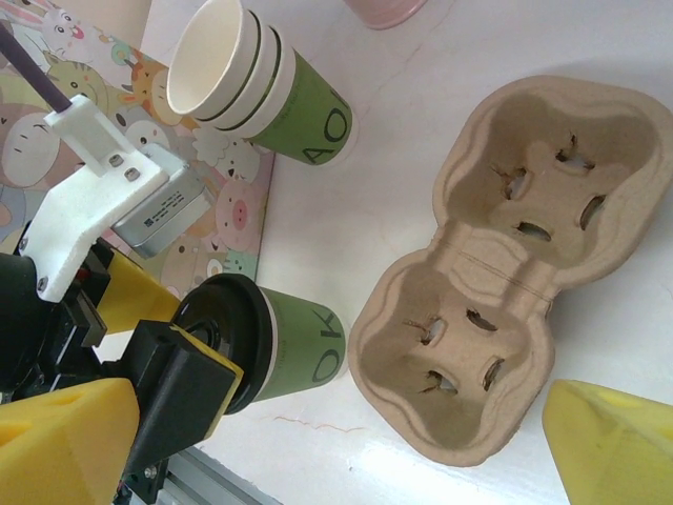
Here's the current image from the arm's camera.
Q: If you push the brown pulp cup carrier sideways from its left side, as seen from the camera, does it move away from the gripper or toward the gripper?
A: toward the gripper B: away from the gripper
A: B
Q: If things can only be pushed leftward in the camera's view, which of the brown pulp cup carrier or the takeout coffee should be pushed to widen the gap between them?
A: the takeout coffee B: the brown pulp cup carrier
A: A
